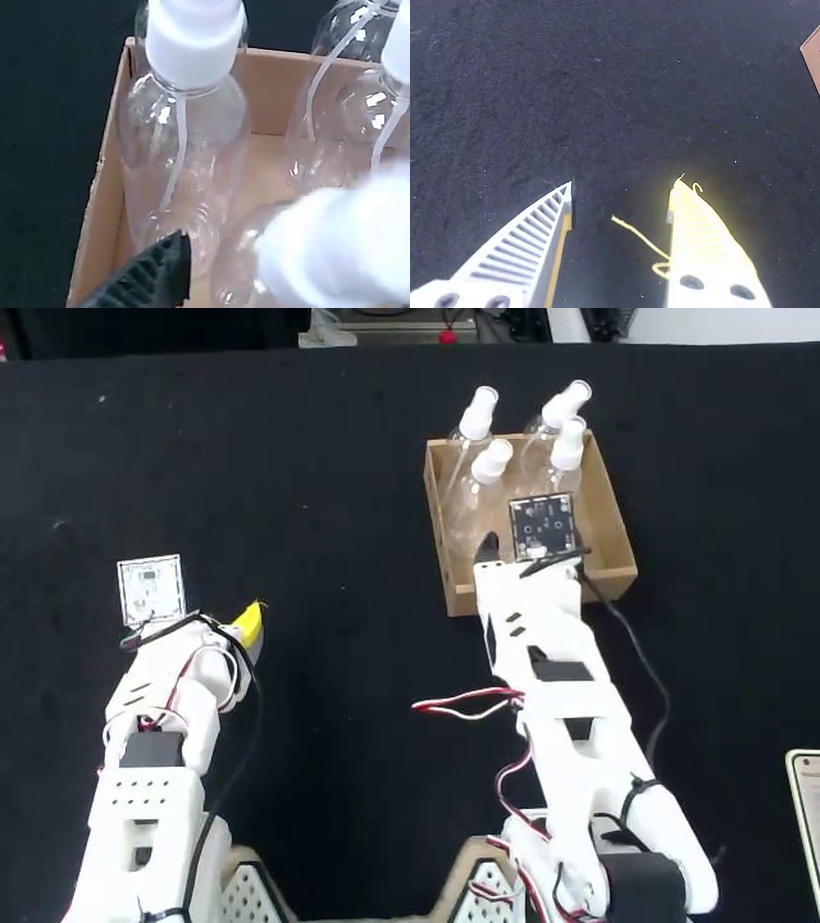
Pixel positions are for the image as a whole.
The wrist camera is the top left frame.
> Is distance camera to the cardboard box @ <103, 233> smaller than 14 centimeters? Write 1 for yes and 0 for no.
0
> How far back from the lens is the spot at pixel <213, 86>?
12.7 centimeters
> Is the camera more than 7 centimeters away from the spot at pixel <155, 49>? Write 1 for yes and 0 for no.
1
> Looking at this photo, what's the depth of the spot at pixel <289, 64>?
22.8 centimeters
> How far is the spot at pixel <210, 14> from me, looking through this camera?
10.4 centimeters
